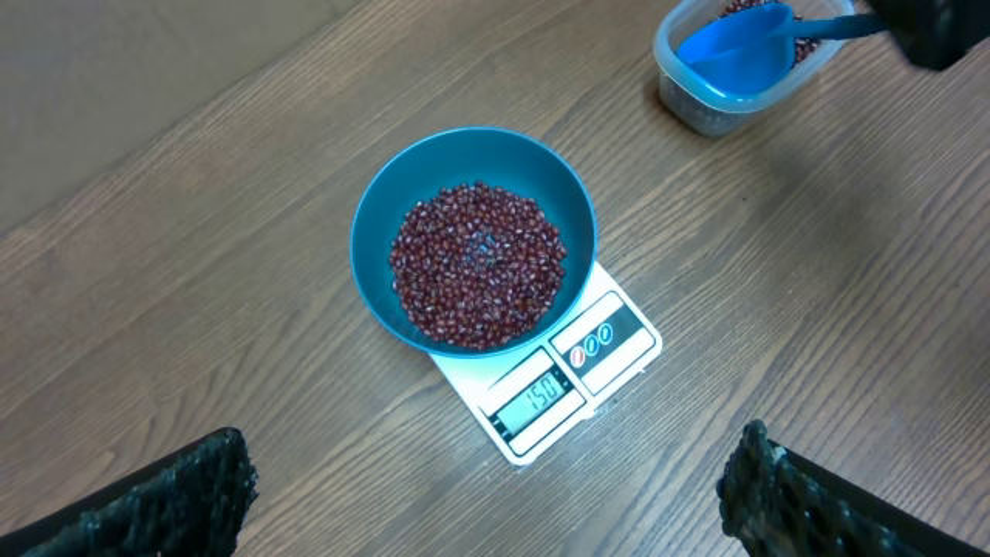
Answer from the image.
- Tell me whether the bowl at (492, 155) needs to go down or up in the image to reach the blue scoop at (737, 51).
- up
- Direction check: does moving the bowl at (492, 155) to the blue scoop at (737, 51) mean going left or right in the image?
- right
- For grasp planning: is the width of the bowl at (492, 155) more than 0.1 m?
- yes
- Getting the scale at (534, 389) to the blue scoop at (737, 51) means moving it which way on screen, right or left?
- right
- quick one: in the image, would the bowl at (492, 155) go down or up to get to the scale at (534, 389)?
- down
